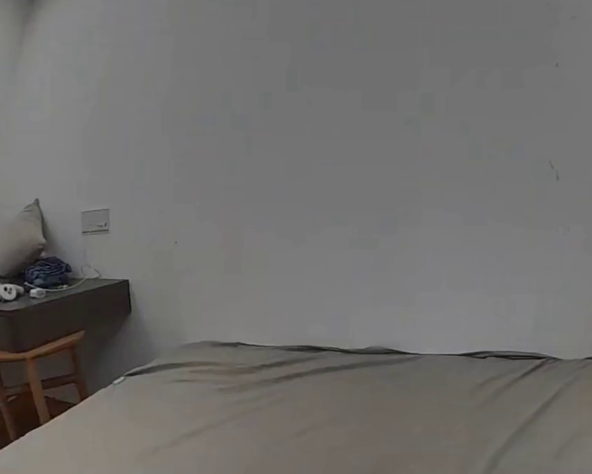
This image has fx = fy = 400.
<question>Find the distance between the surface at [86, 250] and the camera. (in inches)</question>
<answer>About 67.1 in.</answer>
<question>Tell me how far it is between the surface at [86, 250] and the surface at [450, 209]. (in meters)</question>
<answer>About 1.539 m apart.</answer>
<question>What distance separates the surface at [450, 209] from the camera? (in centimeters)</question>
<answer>124.2 cm from the camera.</answer>
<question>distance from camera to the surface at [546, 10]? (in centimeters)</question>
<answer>It's 110.6 cm away.</answer>
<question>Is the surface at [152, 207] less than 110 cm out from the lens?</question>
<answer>No.</answer>
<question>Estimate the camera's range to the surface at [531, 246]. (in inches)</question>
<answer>I'd estimate 45.7 in.</answer>
